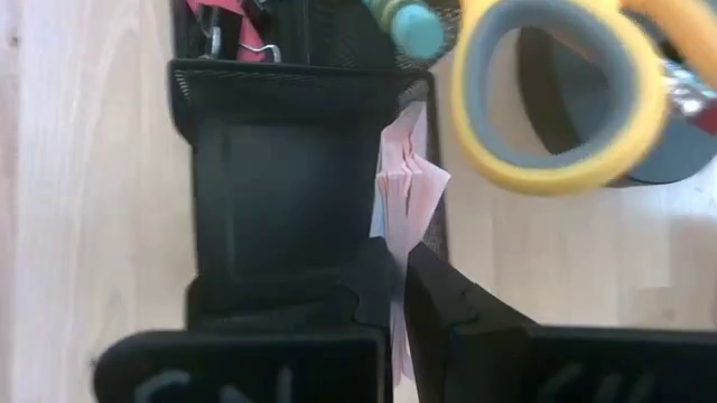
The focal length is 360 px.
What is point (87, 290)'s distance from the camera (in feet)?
0.520

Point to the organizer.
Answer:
[269, 168]

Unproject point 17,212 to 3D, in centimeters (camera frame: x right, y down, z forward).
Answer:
(-14.5, 0.4, 15.3)

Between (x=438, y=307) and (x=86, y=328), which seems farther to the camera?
(x=86, y=328)

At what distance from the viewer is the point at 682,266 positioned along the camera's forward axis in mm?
249

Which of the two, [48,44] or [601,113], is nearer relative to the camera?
[48,44]

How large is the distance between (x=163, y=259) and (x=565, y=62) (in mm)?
234

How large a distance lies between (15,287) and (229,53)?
0.138 meters

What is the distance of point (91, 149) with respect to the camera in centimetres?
16.0

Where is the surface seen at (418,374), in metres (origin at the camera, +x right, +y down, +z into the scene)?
(0.013, 0.038, 0.080)

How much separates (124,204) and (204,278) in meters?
0.050

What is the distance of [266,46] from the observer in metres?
0.179

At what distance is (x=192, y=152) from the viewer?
17.0 centimetres

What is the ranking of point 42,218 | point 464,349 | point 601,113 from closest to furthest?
point 464,349 < point 42,218 < point 601,113

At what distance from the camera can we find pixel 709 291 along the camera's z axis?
0.255 metres

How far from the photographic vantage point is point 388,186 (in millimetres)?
105

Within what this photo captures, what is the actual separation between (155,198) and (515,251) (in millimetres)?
197

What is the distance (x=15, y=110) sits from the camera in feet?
0.505
